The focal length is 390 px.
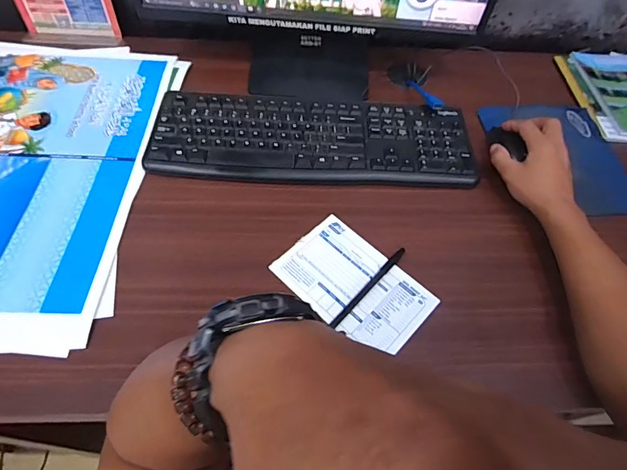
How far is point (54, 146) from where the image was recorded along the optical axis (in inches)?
20.52

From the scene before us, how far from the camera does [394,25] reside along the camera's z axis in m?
0.565

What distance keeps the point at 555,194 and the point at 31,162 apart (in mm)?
656

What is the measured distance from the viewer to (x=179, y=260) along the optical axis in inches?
17.77

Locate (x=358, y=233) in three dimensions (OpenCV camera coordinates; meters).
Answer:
(0.055, -0.002, 0.473)

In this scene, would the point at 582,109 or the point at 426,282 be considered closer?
the point at 426,282

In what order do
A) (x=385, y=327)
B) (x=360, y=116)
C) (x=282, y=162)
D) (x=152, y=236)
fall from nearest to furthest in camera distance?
(x=385, y=327) < (x=152, y=236) < (x=282, y=162) < (x=360, y=116)

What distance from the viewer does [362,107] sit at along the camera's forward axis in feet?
1.876

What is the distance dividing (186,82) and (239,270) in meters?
0.340

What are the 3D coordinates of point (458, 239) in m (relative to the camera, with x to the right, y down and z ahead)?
(0.182, 0.006, 0.487)

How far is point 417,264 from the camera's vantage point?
1.510ft

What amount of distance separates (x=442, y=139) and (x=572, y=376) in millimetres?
327

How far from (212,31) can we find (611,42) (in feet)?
2.460

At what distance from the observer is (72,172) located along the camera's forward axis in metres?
0.497

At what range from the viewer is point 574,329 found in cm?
40.9

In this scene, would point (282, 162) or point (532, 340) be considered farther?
point (282, 162)

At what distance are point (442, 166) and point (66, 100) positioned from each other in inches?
21.55

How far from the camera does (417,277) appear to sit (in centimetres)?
45.1

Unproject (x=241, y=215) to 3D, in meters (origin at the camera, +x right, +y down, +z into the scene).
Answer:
(-0.090, -0.024, 0.486)

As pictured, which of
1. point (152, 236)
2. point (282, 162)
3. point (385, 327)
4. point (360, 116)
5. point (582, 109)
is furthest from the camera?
point (582, 109)

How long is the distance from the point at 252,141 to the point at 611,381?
47.3 cm

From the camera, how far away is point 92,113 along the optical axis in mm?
558

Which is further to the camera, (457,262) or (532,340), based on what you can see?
(457,262)
